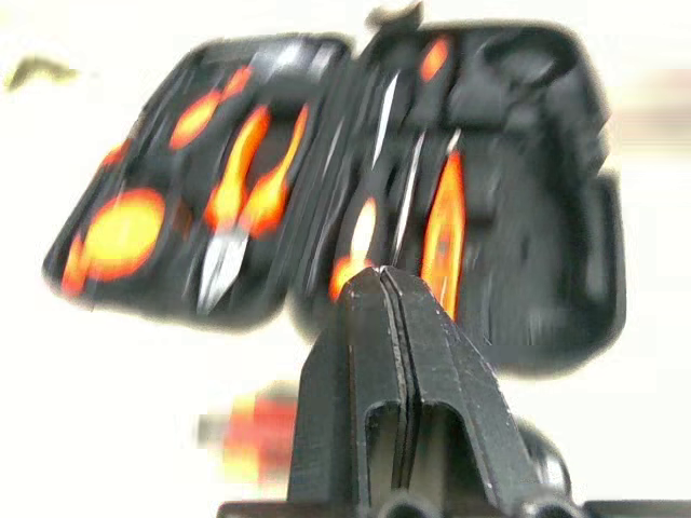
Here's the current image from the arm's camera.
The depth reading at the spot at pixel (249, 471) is 5.6 inches.
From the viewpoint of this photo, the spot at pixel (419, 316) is 2.8 inches away.
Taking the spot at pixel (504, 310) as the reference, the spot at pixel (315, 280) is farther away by 1.2 inches.
